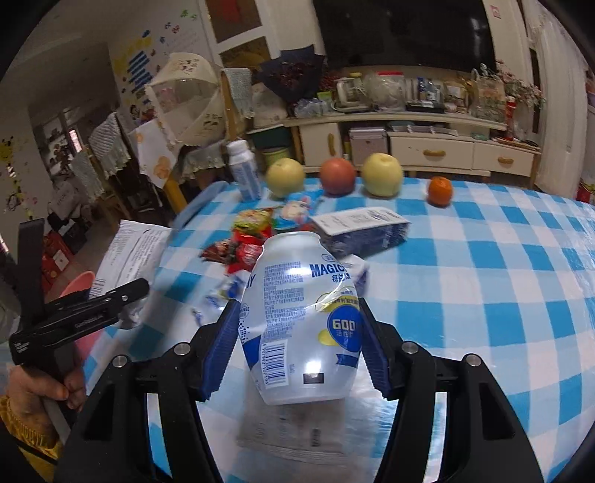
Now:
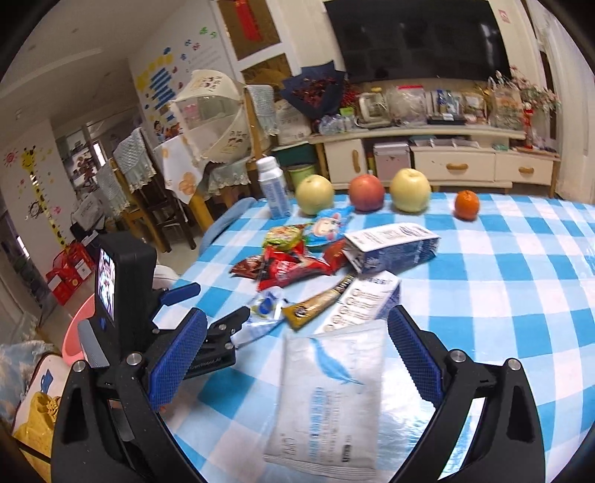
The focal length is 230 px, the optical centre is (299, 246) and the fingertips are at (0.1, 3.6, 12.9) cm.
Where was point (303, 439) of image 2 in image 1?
[273, 424]
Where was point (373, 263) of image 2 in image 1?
[340, 247]
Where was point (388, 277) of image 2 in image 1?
[354, 261]
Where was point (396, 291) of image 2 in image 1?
[363, 275]
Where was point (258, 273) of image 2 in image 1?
[226, 257]
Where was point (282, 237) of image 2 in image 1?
[250, 220]
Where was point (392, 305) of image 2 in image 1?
[357, 289]
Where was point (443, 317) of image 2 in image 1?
[411, 303]
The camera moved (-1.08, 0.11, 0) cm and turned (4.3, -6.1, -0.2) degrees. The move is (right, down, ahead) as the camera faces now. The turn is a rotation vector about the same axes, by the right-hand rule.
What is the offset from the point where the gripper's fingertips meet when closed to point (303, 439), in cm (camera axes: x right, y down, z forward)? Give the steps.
Match in image 1: (273, 424)
Lens distortion: too large to triangulate
Depth by eye: about 13.1 cm
Right of the camera: about 0.3 cm
Down from the camera: about 15.1 cm
Offset = (right, down, depth) - fingertips = (0.3, 15.1, 13.1) - (0.1, 3.6, 12.9) = (0.2, 11.5, 0.2) cm
If I closed now, would that point be between the fingertips? no
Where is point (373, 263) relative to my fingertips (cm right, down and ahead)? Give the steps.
Match in image 1: (340, 247)
Lens distortion: small
Without the rotation = (340, 247) rotated by (-4.3, 6.1, 0.2) degrees = (366, 265)
Disparity in x = 366 - 373 = -7 px, too small to triangulate
Depth by eye: about 25.1 cm
Right of the camera: about 8.5 cm
Down from the camera: about 2.0 cm
Offset = (right, down, depth) - fingertips = (8.5, 2.0, 25.1) - (0.1, 3.6, 12.9) = (8.4, -1.6, 12.2) cm
If I closed now, would that point be between the fingertips? no
